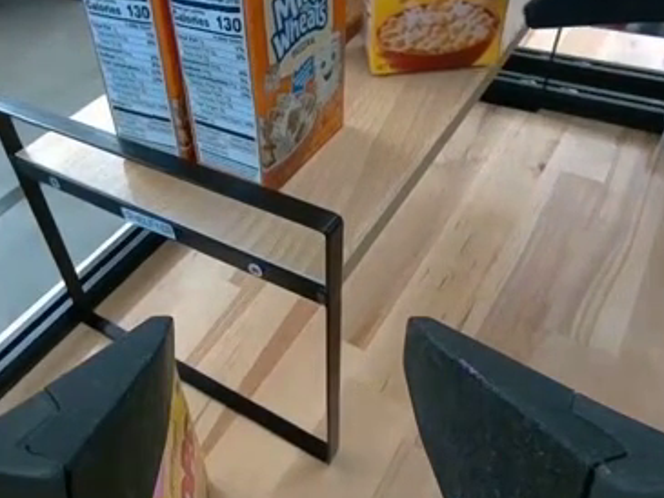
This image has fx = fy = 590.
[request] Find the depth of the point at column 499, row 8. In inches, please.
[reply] Looks like 12.9 in.
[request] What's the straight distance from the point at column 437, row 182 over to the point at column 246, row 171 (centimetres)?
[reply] The distance is about 27.8 cm.
